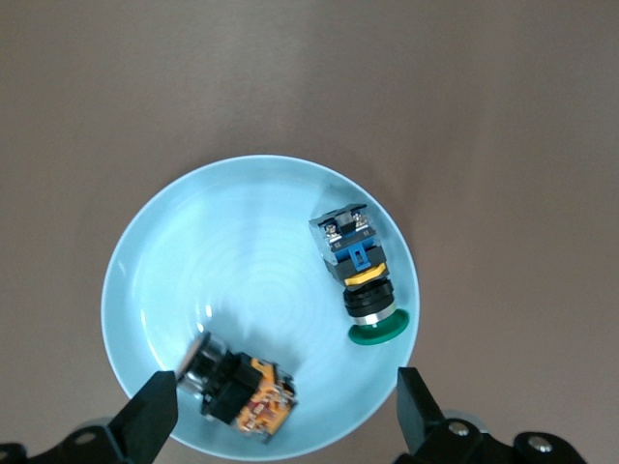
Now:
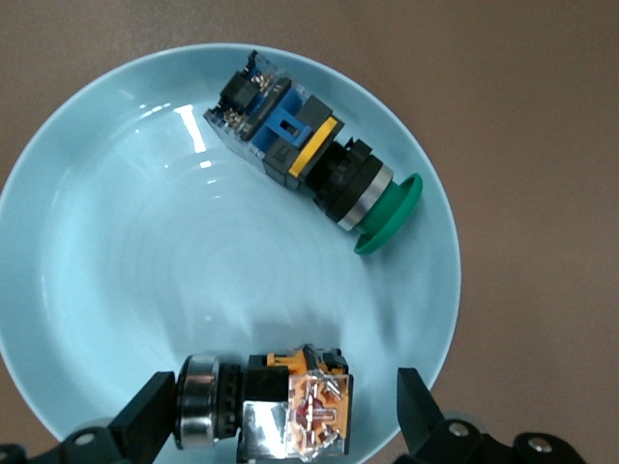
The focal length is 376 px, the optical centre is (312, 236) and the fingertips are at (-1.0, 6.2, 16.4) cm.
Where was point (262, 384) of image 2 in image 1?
[246, 376]
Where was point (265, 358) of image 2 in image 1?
[250, 359]
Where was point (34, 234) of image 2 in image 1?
[159, 216]
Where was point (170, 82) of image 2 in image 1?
[301, 174]
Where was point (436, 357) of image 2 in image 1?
[353, 420]
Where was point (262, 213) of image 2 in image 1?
[305, 278]
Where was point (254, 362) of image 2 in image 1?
[245, 359]
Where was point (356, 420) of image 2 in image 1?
[283, 429]
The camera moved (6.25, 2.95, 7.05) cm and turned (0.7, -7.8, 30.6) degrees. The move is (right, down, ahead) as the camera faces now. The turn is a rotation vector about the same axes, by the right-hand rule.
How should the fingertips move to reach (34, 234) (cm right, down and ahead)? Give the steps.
Match in image 1: (159, 216)
Lens distortion: small
Without the rotation = (159, 216) rotated by (-0.7, 7.8, -30.6) degrees = (225, 285)
Shift in x = 225 − 34 = 191 px
Pixels from centre = 225 − 312 = -87 px
Depth = (focal length × move right − pixels from centre × move ahead) ÷ shift = (376 × 6.25 − (-87) × 7.05) ÷ 191 = (2350 − (-613.35)) ÷ 191 = 2963.35 ÷ 191 = 15.5 cm
Right of the camera = (x − centre x) × depth ÷ focal length = (34 − 312) × 15.5 ÷ 376 = -11.5 cm
Down from the camera = (y − centre y) × depth ÷ focal length = (234 − 236) × 15.5 ÷ 376 = -0.1 cm
From the fingertips = (right, down, depth) − fingertips = (-11.5, -0.1, 15.5) − (-1.0, 6.2, 16.4) = (-10.5, -6.3, -0.9) cm
Is that point where the fingertips would close? no
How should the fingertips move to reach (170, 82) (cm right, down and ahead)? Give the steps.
Match in image 1: (301, 174)
Lens distortion: small
Without the rotation = (301, 174) rotated by (-0.7, 7.8, -30.6) degrees = (321, 179)
Shift in x = 321 − 170 = 151 px
Pixels from centre = 321 − 312 = 9 px
Depth = (focal length × move right − pixels from centre × move ahead) ÷ shift = (376 × 6.25 − 9 × 7.05) ÷ 151 = (2350 − 63.45) ÷ 151 = 2286.55 ÷ 151 = 15.1 cm
Right of the camera = (x − centre x) × depth ÷ focal length = (170 − 312) × 15.1 ÷ 376 = -5.7 cm
Down from the camera = (y − centre y) × depth ÷ focal length = (82 − 236) × 15.1 ÷ 376 = -6.2 cm
From the fingertips = (right, down, depth) − fingertips = (-5.7, -6.2, 15.1) − (-1.0, 6.2, 16.4) = (-4.7, -12.4, -1.3) cm
Is that point where the fingertips would close? no
